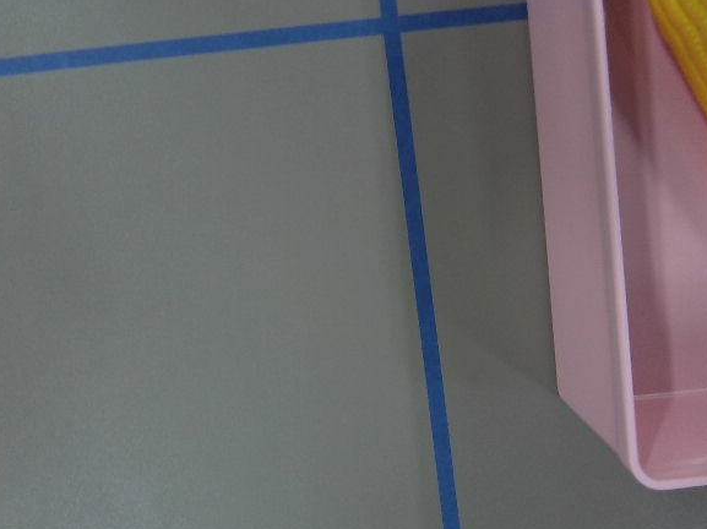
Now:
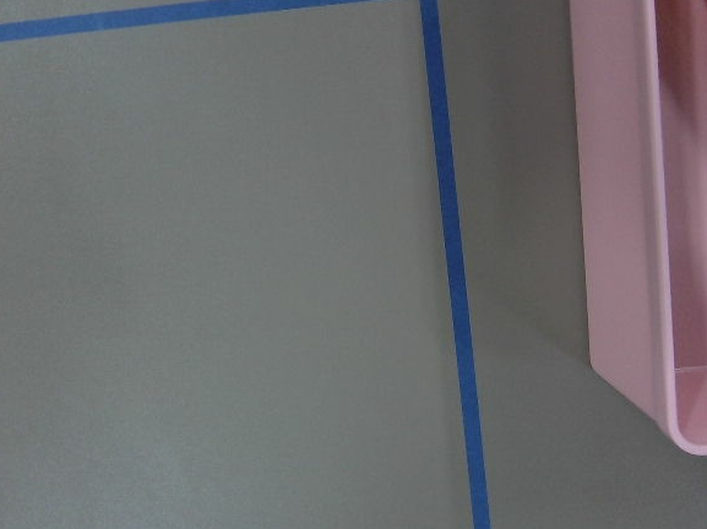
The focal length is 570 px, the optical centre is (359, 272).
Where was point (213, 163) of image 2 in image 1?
[181, 199]
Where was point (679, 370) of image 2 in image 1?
[640, 396]
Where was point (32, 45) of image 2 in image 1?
out of view
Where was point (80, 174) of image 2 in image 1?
[46, 212]
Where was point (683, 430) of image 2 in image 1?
[643, 462]
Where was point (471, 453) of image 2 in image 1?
[442, 483]
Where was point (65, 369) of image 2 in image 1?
[33, 408]
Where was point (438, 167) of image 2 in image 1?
[404, 201]
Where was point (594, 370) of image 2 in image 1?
[562, 398]
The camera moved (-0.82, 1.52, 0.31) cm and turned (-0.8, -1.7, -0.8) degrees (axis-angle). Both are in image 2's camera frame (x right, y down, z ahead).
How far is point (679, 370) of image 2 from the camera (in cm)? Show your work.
In image 1: (640, 396)
Lens distortion: small
Without the rotation = (640, 396) rotated by (0.8, 1.7, 0.8) degrees = (659, 394)
Disparity in y = 394 - 370 = 24 px
Pixels from centre = 394 - 272 = 122 px
Depth = (focal length * move down - pixels from centre * move ahead) / disparity = (570 * 1.52 - 122 * 0.31) / 24 = (866.4 - 37.82) / 24 = 828.58 / 24 = 34.5 cm
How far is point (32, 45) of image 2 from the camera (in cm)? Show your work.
In image 1: out of view, so can't triangulate
Depth ≈ 32.7 cm
